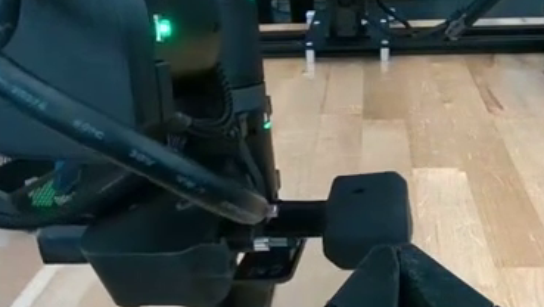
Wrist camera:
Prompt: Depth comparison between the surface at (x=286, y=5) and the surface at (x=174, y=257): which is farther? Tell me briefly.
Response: The surface at (x=286, y=5) is further.

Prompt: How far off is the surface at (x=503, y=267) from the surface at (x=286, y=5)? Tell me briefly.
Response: 32.0 in or so.

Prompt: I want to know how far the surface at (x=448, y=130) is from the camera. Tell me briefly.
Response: It's roughly 18.9 in from the lens.

